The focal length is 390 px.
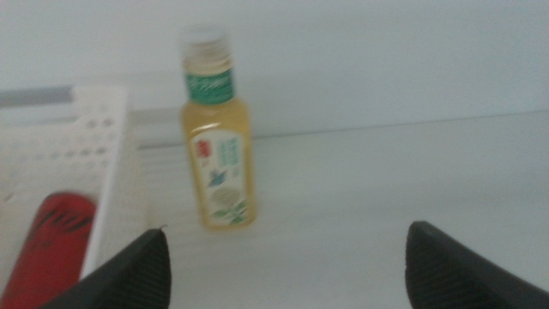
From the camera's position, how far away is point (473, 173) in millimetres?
475

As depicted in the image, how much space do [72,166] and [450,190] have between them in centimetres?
41.5

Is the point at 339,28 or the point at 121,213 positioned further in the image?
the point at 339,28

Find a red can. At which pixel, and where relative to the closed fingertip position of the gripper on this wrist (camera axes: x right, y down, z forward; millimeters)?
(51, 249), offset (-182, 44, 188)

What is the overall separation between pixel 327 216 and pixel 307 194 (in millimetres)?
40

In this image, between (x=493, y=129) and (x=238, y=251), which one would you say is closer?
(x=238, y=251)

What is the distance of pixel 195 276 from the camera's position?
0.36 meters

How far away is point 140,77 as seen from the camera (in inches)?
18.68

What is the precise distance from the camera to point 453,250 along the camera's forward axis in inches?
3.77

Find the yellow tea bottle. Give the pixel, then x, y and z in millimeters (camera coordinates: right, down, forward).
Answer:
(217, 147), at (-52, -8, 329)

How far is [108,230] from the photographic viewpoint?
0.812 feet

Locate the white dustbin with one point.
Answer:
(102,163)

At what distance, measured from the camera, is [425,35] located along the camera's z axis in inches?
19.31

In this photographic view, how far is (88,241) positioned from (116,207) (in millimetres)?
87

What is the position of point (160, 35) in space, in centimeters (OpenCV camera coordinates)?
(-13.5, -13.9, 44.6)

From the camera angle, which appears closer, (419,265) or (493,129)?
(419,265)

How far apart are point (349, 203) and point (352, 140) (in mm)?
126

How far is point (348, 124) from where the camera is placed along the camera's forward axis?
561 millimetres

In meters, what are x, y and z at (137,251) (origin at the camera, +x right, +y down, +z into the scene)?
(-0.036, 0.024, 0.098)

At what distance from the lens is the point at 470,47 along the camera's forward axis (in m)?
0.51
